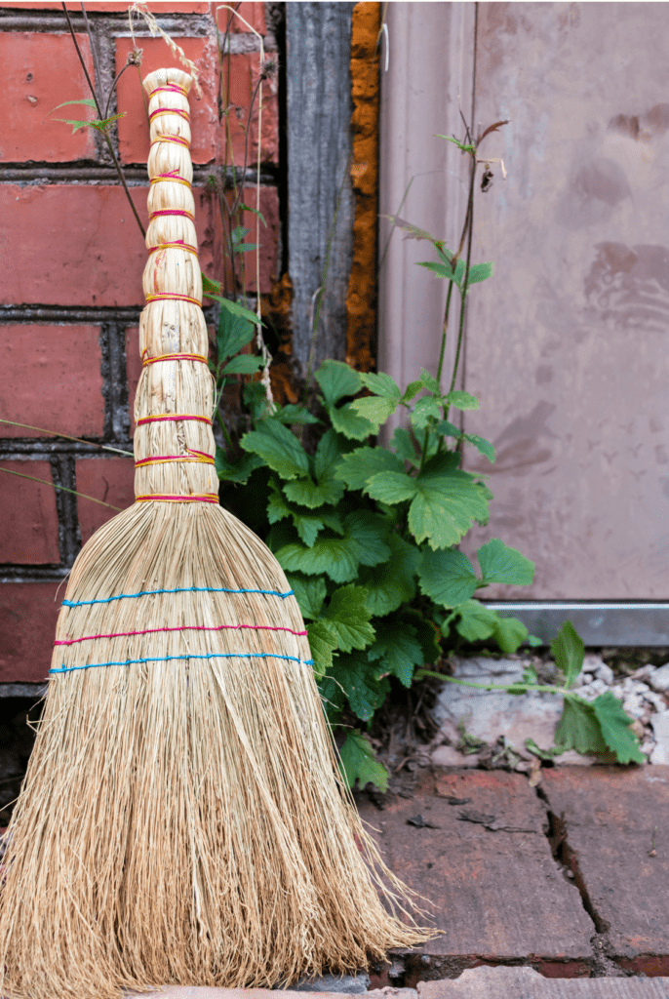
The span of the broom handle near [174, 318] from edge to edge is 3.6 centimetres.
Going by longest dimension, the larger of the broom handle near [174, 318] and the pink thread wrapping near [183, 628] is the broom handle.
From the lens, the broom stitching near [189, 657] is about 45.4 centimetres away.
